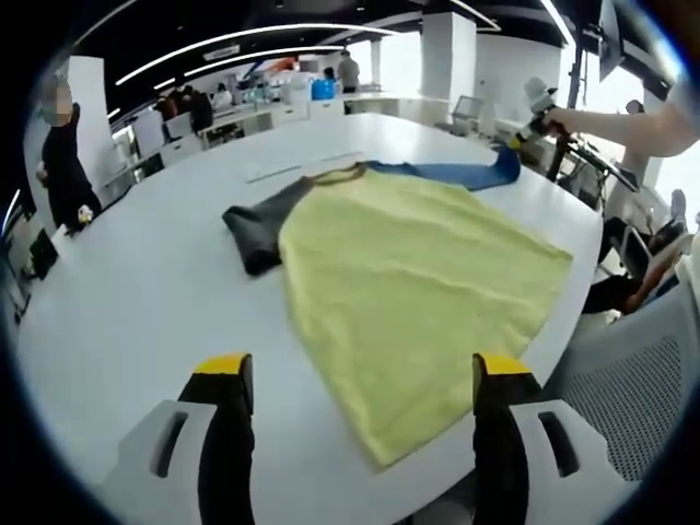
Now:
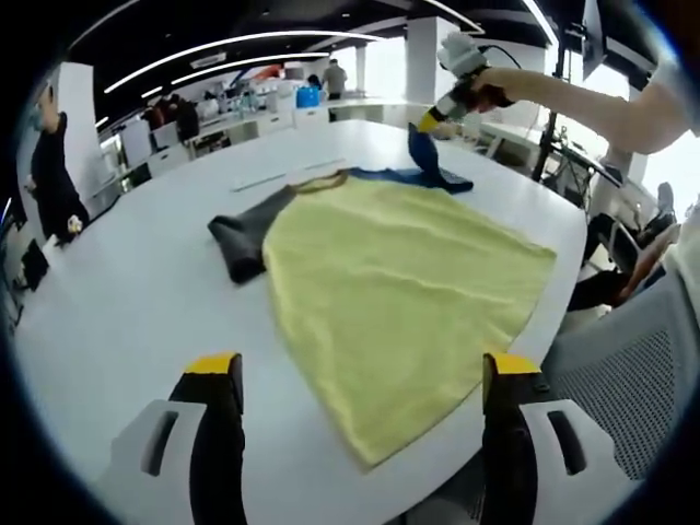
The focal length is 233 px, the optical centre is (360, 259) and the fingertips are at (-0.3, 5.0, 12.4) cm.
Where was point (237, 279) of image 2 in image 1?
[252, 271]
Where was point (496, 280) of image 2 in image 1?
[513, 280]
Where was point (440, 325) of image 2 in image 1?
[457, 325]
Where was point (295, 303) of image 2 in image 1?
[311, 297]
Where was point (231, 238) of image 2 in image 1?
[246, 230]
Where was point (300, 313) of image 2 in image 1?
[316, 307]
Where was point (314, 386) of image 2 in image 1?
[329, 383]
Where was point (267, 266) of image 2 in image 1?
[283, 258]
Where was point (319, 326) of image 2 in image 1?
[336, 322]
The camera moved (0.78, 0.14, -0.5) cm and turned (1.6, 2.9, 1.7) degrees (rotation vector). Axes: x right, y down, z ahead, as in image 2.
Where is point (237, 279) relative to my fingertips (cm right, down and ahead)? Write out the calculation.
In image 1: (252, 271)
Lens distortion: small
With the camera's turn undone = (252, 271) rotated by (-1.6, -2.9, -1.7) degrees = (238, 281)
Parallax in y = 281 − 279 = 2 px, too small to triangulate
Estimated depth ≈ 25.8 cm
Right of the camera ≈ -15.1 cm
Down from the camera ≈ 2.5 cm
Offset = (right, down, depth) − fingertips = (-15.1, 2.5, 25.8) − (-0.3, 5.0, 12.4) = (-14.8, -2.5, 13.4) cm
Between the fingers? no
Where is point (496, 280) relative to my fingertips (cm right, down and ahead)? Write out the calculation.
In image 1: (513, 280)
Lens distortion: too large to triangulate
Estimated depth ≈ 24.9 cm
Right of the camera ≈ 16.6 cm
Down from the camera ≈ 2.6 cm
Offset = (right, down, depth) − fingertips = (16.6, 2.6, 24.9) − (-0.3, 5.0, 12.4) = (16.9, -2.4, 12.5) cm
Between the fingers? no
